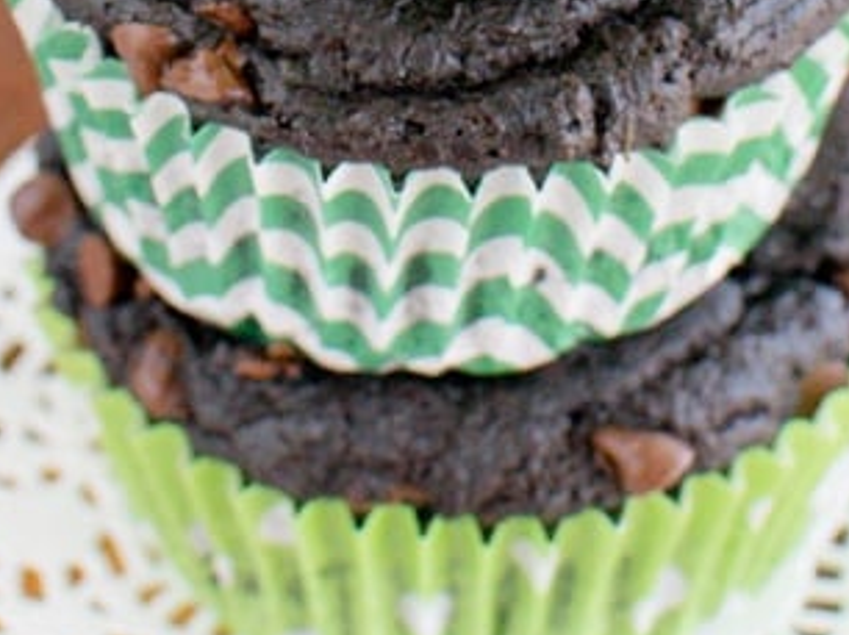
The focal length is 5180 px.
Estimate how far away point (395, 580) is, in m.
0.421
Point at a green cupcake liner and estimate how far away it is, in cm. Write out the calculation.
Location: (417, 225)
Opposite edges: (67, 167), (758, 234)
Apparent span = √((758 − 67)² + (234 − 167)²) = 694 px
Physical span ≈ 5.5 cm
Distance from the camera = focal length × physical span / apparent span = 5180 × 5.5 / 694 = 41.1 cm
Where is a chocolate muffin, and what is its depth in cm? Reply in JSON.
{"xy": [434, 31], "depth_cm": 39.1}
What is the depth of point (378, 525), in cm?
41.6
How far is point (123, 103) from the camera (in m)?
0.407
